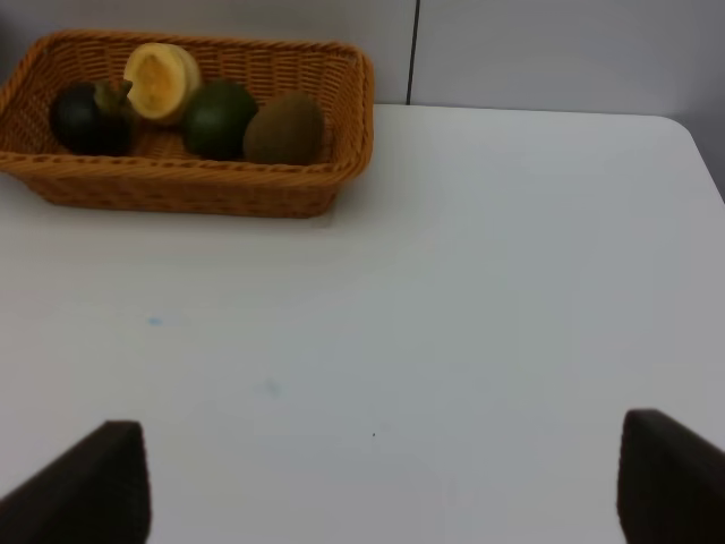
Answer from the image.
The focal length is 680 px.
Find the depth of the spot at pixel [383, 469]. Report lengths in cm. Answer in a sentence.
The range from the camera to the spot at pixel [383, 469] is 40.5 centimetres.
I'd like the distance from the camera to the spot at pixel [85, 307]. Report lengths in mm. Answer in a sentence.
The camera sees the spot at pixel [85, 307] at a depth of 482 millimetres.
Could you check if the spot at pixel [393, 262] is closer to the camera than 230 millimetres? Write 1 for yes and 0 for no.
0
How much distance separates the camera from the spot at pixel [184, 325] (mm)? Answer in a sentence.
The estimated depth of the spot at pixel [184, 325] from the camera is 474 millimetres.
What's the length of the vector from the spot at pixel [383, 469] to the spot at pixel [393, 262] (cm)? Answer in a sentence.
A straight line from the spot at pixel [383, 469] to the spot at pixel [393, 262] would be 17.1 centimetres long.
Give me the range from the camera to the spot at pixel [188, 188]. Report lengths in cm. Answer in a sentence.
From where the picture was taken, the spot at pixel [188, 188] is about 50.9 centimetres away.
